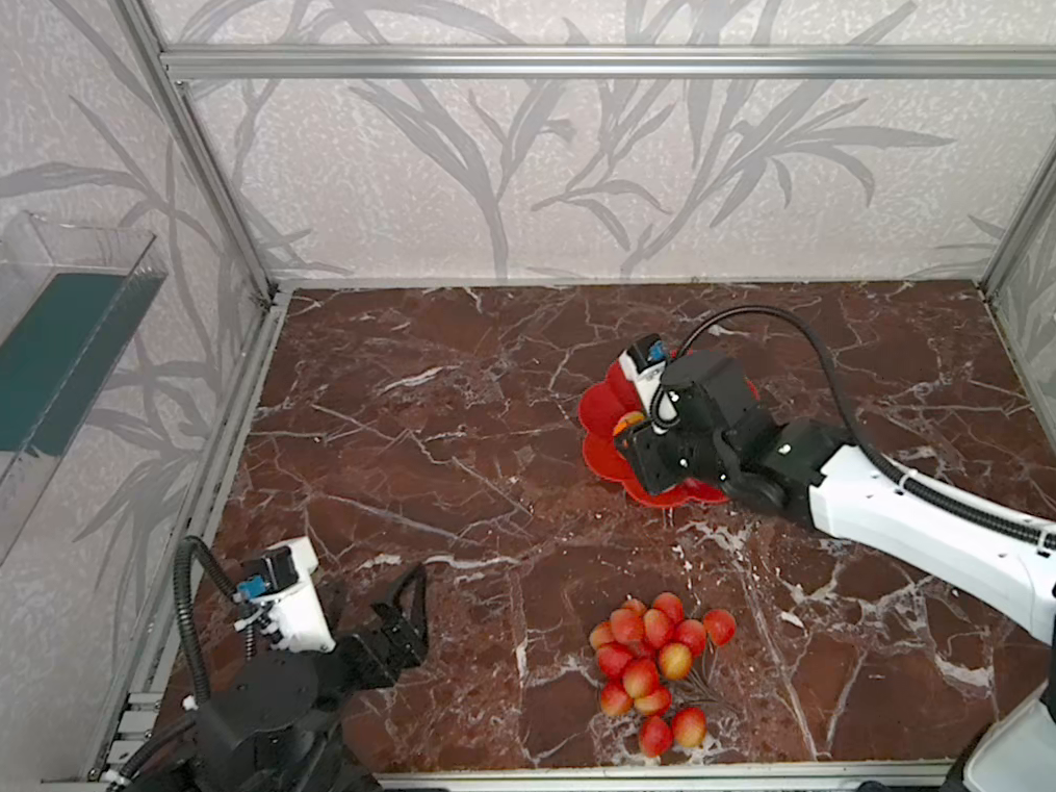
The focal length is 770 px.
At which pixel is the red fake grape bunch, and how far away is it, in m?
(643, 647), 0.831 m
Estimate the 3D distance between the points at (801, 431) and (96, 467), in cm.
78.5
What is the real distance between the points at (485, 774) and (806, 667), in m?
0.369
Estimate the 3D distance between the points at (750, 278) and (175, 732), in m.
0.972
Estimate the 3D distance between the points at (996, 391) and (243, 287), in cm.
116.5
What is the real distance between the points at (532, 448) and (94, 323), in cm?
53.2
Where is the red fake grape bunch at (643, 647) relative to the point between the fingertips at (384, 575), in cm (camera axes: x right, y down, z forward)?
24.9, 11.3, 11.6
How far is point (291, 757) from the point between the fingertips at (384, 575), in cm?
20.1
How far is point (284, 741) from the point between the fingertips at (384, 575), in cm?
21.3
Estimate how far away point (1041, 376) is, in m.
1.171
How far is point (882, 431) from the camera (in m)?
1.071
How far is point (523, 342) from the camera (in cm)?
116.6
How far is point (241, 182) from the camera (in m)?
1.115
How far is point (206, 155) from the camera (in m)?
1.049
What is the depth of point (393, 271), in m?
1.265
